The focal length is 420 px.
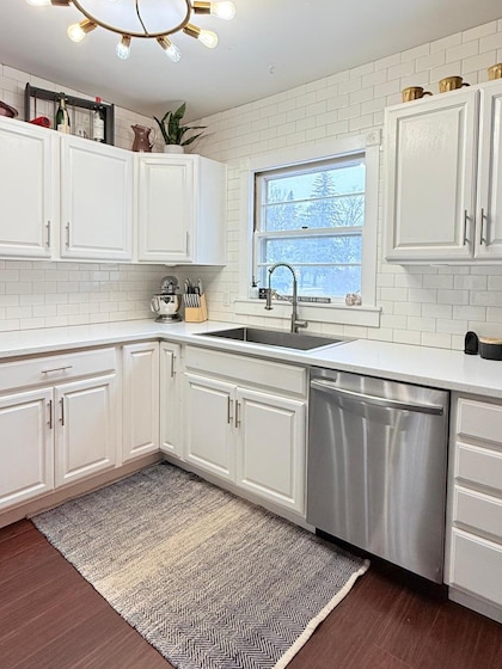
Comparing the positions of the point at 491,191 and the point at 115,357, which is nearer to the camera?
the point at 491,191

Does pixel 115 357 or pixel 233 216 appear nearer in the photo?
pixel 115 357

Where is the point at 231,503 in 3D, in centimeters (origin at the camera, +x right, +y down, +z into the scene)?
(-12, 99, 261)

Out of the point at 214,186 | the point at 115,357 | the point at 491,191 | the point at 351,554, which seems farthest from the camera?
the point at 214,186

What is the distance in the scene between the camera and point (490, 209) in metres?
1.82

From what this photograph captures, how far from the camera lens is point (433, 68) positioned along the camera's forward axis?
222 cm

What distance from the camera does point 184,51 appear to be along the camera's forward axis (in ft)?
7.72

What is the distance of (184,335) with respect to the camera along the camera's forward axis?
2745 millimetres

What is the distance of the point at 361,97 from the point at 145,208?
5.54ft

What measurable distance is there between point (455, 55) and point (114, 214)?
7.63 feet

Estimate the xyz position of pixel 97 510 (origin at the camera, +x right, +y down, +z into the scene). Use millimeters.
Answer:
(-875, 986, 2515)

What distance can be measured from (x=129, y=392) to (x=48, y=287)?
99cm

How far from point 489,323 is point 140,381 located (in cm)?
211

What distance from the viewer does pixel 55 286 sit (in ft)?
9.88

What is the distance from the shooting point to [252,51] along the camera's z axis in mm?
2350

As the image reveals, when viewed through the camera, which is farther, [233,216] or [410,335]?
[233,216]

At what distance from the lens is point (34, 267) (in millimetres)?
2883

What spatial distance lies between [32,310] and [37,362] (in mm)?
767

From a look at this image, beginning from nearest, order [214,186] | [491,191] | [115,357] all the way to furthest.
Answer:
[491,191] < [115,357] < [214,186]

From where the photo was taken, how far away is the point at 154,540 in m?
2.24

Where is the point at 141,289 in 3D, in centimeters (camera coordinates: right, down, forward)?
(-93, -40, 357)

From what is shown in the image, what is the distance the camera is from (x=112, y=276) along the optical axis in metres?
3.34

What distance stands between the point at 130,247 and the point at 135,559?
6.50 ft
